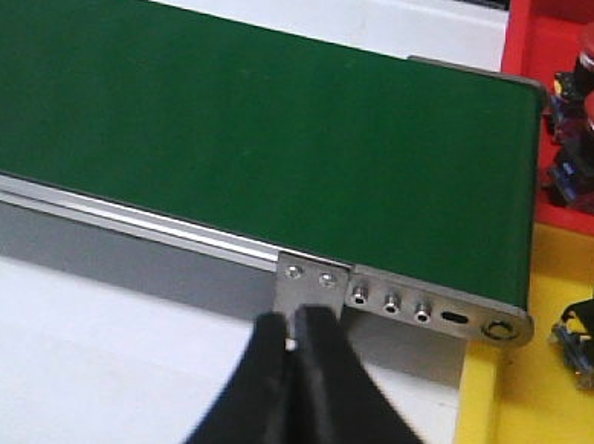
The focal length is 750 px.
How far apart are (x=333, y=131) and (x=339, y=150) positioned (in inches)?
0.52

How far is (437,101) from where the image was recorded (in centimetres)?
40.1

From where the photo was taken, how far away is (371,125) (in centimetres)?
38.7

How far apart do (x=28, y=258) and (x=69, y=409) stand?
9.3 centimetres

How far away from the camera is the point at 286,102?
0.394m

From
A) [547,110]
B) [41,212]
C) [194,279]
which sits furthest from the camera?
[547,110]

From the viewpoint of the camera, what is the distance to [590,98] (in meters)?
0.401

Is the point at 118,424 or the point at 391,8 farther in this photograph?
the point at 391,8

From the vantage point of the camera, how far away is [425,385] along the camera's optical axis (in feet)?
1.236

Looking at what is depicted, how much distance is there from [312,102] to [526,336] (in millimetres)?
158

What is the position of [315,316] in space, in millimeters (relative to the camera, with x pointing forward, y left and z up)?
(112, -3, -14)

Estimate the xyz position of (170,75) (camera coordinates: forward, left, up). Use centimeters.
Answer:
(40.1, 6.9, 7.9)

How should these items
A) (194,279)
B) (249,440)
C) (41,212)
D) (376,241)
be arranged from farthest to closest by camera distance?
(194,279) → (41,212) → (376,241) → (249,440)

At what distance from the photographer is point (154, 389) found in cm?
36.6

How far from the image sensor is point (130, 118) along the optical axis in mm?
380

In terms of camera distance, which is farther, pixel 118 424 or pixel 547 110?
pixel 547 110

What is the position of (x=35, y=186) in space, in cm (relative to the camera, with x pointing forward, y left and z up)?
(35.3, 12.3, 1.7)

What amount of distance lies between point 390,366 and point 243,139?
0.442ft

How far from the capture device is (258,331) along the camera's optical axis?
0.347 ft

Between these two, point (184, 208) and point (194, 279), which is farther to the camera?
point (194, 279)

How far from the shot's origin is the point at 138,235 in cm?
35.2

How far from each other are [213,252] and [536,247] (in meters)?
0.181

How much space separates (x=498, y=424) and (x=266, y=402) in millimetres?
303
